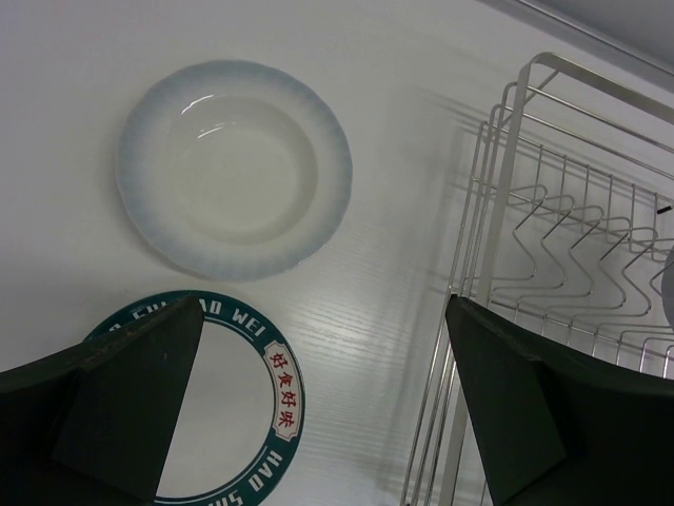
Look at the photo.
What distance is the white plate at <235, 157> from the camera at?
35.0 centimeters

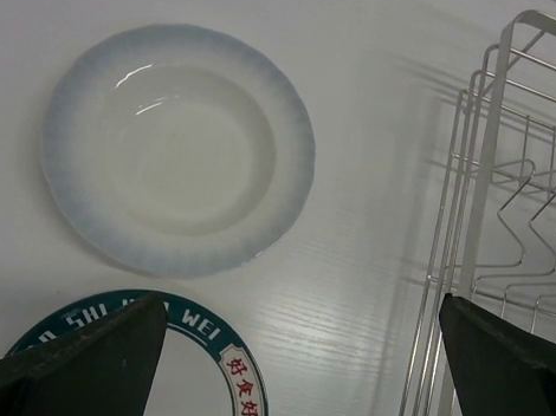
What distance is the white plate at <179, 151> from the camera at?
34.0 centimeters

